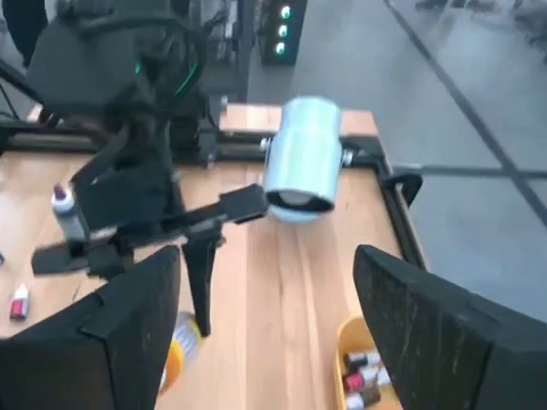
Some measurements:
hand-frame displacement to the yellow bottle at (x=187, y=339) - 1.5 in to the left; 4.7 in down; 4.2 in forward
